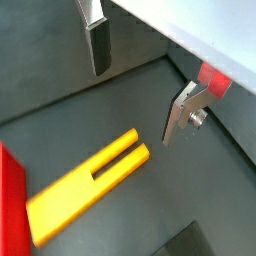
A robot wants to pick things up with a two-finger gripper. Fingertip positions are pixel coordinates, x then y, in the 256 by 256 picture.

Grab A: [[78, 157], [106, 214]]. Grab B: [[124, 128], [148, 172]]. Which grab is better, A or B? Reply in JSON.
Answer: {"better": "A", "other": "off_balance"}

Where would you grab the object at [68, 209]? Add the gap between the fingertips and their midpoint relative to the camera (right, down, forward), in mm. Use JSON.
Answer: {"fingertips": [[83, 157], [105, 209]], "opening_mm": 61, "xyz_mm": [-40, 51, 198]}

